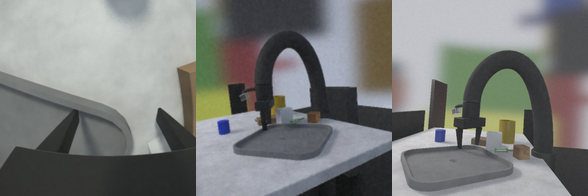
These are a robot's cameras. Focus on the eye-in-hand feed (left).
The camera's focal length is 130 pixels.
Query: Which of the tray seen at <40, 117> or the point at <147, 4> is the shorter distance from the camera?
Result: the point at <147, 4>
Query: The point at <27, 1> is less than 8 centimetres from camera, true? Return a boolean.
Result: false
Query: Tell me the distance from the viewpoint to the point at <49, 42>. Answer in centimeters.
Result: 12.3 centimetres
Query: Depth of the point at <183, 111> from the viewer in centimeters?
Result: 14.2 centimetres
Query: depth from camera for the point at <14, 46>
Answer in centimeters.
Result: 12.5 centimetres
Query: does the point at <94, 140> sit further than 7 centimetres away from the lens
Return a boolean.
Result: true
Query: Please report the distance between the lens and the point at <74, 79>. Answer in centimeters.
Result: 13.7 centimetres
Query: Estimate, in the real 3D scene, the distance from the point at <147, 4> to the tray seen at <40, 117>. Answer in centimeters.
Result: 18.1 centimetres
